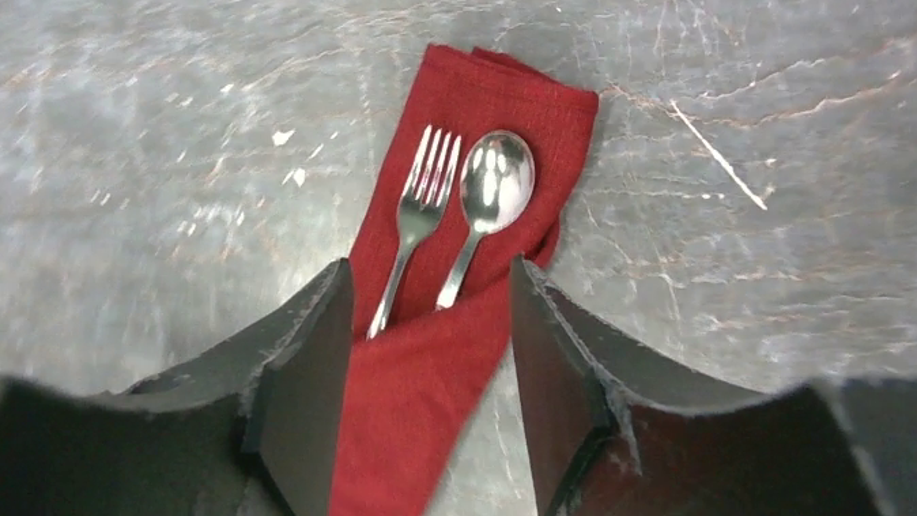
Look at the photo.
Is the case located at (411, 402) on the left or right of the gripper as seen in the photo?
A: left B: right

A

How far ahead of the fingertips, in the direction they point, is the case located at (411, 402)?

2.5 cm

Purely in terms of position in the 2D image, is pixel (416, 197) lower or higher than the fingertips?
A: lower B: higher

B

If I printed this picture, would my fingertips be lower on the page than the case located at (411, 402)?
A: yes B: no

B

